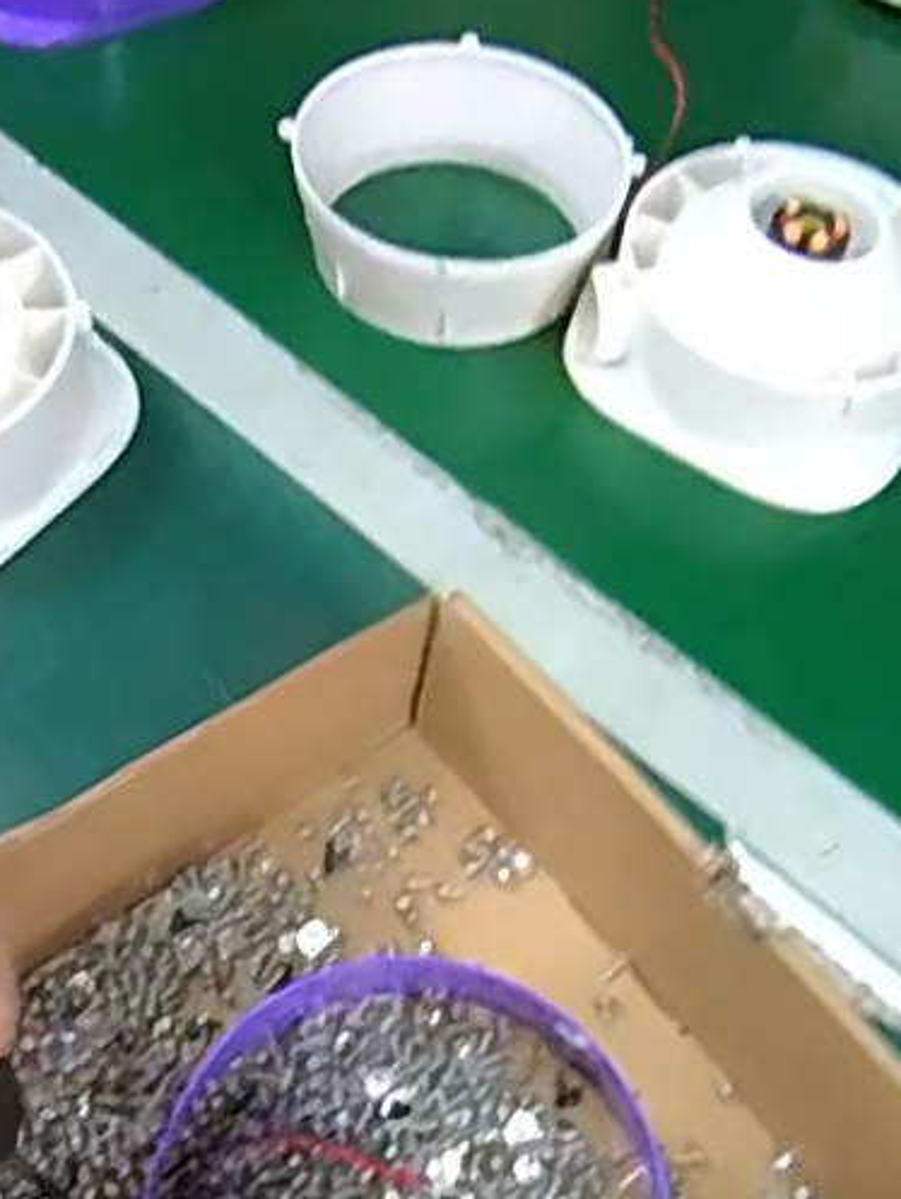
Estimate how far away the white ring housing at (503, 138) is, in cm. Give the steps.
Endpoints: (289, 163), (643, 163)
True span: about 13.9 cm
Apparent span = 643 - 289 = 354 px
Focal length: about 1350 px
Distance from the camera = focal length * true span / apparent span = 1350 * 13.9 / 354 = 53.0 cm
